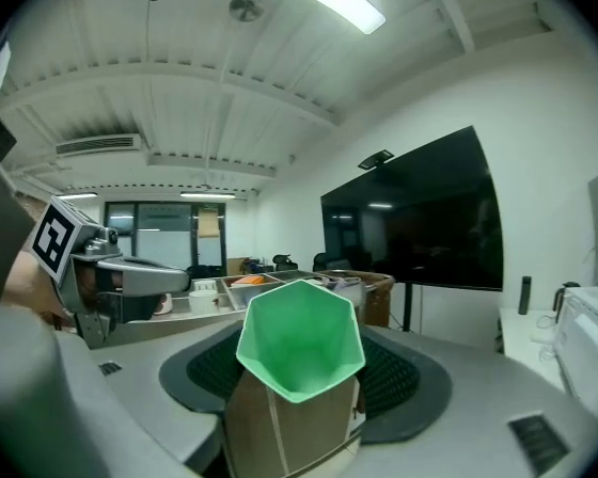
Along the viewing direction, how far away is the point at [274, 251]? -> 3.31 metres
Along the viewing direction, how far away is the point at [268, 249]? -> 3.58 metres
Along the viewing direction, how far away is the point at [257, 245]? -> 4.20 metres
Along the viewing direction, how far away is the point at [150, 241]? -> 3.26 metres
Along the viewing direction, how far away is the point at [327, 318]? -> 0.10 metres
Along the viewing direction, how far away is the point at [262, 114]? -> 1.72 metres
